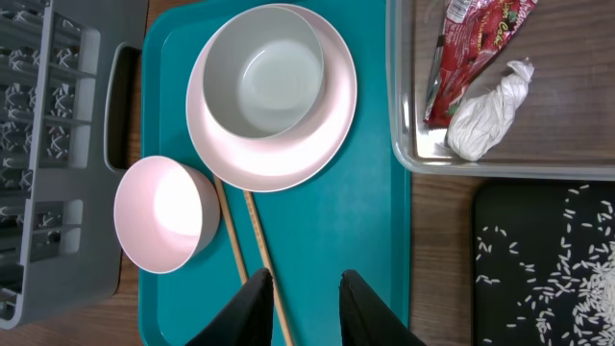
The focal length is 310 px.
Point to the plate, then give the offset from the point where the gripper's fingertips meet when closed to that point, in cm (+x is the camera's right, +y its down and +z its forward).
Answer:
(287, 164), offset (-1.7, -4.2, 21.8)

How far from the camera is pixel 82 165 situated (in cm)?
34.3

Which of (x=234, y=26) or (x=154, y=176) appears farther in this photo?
(x=154, y=176)

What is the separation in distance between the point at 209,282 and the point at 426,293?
227 millimetres

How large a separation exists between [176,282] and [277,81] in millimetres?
258

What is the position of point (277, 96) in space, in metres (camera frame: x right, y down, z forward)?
(-0.028, -0.076, 0.318)

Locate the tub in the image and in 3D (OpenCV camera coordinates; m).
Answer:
(399,96), at (0.059, -0.047, 0.194)

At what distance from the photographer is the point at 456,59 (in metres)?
0.25

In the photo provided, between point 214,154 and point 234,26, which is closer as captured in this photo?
point 234,26

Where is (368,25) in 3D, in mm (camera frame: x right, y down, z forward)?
(60, -138, 293)

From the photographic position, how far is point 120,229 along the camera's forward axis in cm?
33.4

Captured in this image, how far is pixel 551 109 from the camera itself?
24.5cm

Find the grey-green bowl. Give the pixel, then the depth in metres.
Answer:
(264, 82), 0.323 metres

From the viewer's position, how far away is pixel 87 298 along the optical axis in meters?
0.36

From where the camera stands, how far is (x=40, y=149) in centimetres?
30.5

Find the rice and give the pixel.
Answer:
(603,296)

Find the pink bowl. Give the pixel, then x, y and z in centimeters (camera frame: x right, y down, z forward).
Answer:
[164,211], at (-16.5, 4.7, 36.6)

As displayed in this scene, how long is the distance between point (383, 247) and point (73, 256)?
1.097ft

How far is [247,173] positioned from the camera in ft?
1.07

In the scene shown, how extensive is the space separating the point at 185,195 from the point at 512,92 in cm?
33.1

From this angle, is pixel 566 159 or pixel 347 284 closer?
pixel 347 284

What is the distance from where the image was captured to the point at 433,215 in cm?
27.4

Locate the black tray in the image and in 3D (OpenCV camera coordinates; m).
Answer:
[508,221], at (0.167, 0.041, 0.252)
